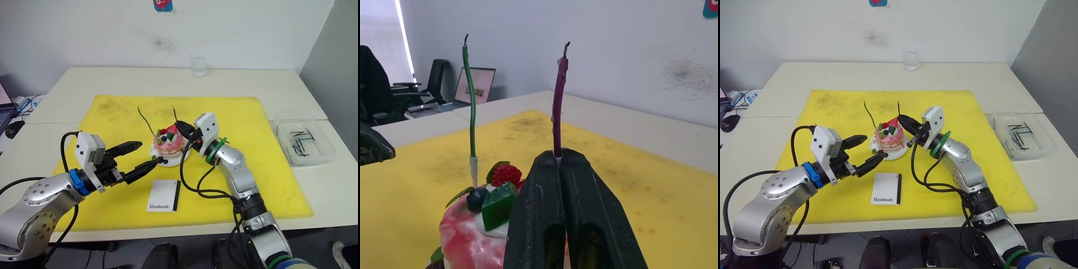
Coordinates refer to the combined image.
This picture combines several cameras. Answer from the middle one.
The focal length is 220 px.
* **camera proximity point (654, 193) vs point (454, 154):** point (654, 193)
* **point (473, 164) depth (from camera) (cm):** 14.9
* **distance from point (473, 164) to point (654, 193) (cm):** 22.0
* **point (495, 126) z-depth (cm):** 48.5
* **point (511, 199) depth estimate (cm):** 12.1
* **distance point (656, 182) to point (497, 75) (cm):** 103.3
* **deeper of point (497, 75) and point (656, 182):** point (497, 75)
